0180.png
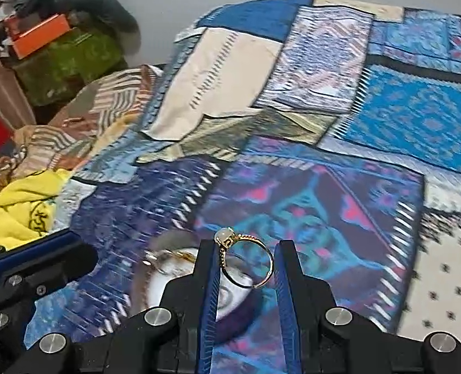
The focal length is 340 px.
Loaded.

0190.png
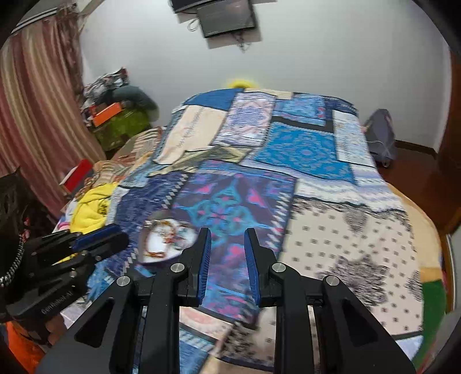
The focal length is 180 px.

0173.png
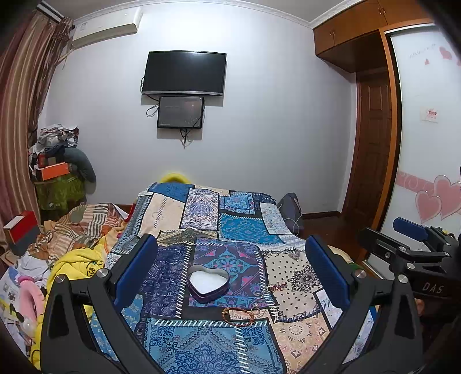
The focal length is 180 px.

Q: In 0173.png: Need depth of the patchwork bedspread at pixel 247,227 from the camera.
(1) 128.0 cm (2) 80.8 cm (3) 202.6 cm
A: 2
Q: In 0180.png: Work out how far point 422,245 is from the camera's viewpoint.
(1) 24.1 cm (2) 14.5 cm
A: 1
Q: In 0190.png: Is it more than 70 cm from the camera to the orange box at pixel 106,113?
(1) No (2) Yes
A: 2
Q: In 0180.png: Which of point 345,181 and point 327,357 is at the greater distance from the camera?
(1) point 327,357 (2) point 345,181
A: 2
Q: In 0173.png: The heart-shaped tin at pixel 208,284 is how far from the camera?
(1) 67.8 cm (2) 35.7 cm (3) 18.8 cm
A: 2
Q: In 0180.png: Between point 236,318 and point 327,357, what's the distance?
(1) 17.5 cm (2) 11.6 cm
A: 1
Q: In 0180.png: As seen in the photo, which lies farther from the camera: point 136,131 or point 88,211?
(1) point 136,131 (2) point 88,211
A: 1
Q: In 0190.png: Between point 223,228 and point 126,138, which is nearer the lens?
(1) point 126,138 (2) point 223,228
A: 2
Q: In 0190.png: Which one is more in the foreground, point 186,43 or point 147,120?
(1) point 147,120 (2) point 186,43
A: 2
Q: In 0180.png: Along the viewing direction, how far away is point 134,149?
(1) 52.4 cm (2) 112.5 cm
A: 1
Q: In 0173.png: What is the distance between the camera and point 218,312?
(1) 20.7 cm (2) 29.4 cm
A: 2
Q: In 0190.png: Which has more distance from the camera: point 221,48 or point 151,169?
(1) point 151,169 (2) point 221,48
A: 2
